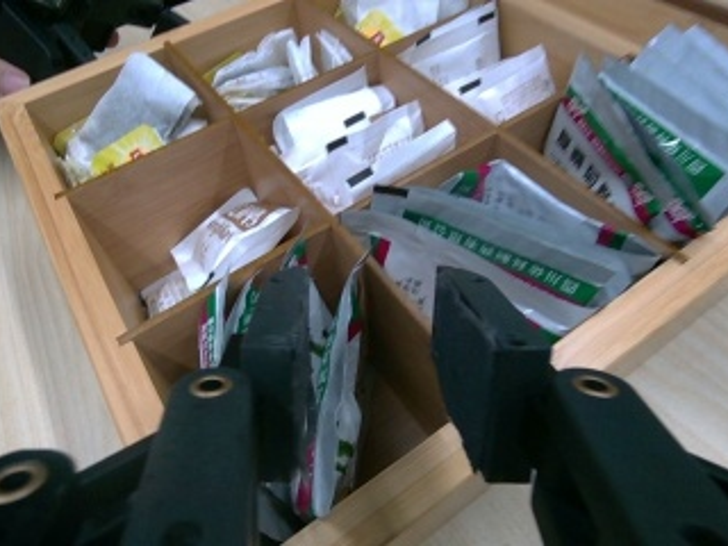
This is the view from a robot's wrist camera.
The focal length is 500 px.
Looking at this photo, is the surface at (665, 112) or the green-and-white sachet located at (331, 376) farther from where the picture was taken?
The surface at (665, 112).
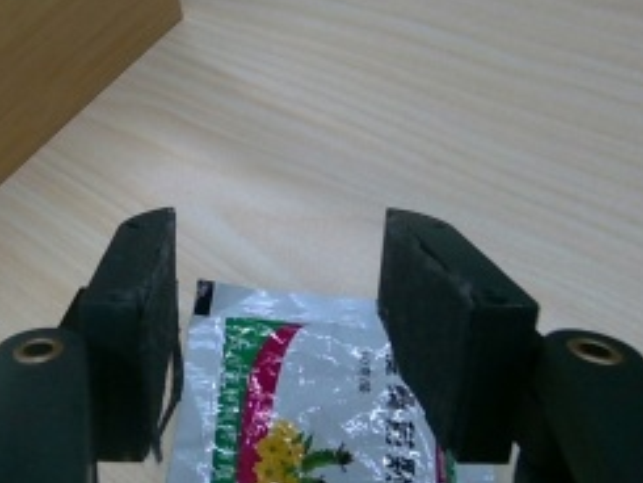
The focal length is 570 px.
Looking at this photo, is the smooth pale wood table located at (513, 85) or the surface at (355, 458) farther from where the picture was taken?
The smooth pale wood table located at (513, 85).
